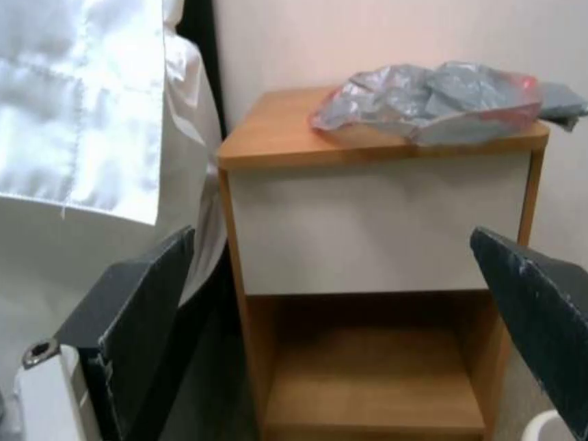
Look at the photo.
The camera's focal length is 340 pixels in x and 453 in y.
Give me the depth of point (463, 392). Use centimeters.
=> 58.1cm
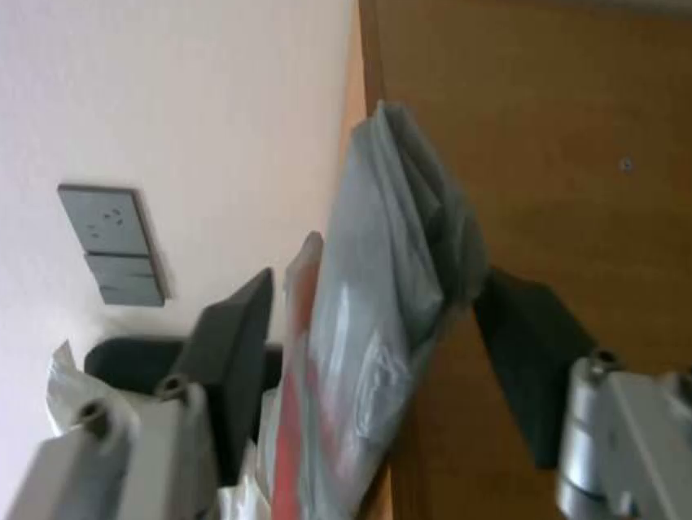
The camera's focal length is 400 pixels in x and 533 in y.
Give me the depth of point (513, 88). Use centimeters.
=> 26.7cm
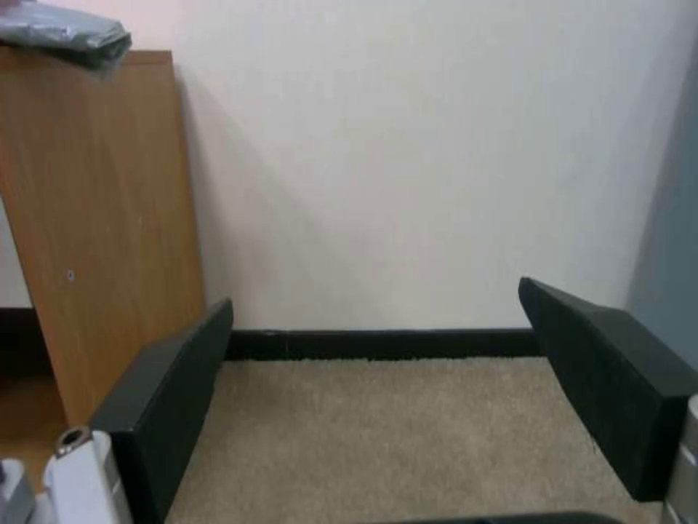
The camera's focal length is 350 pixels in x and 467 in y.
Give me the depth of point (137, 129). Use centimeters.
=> 46.5cm
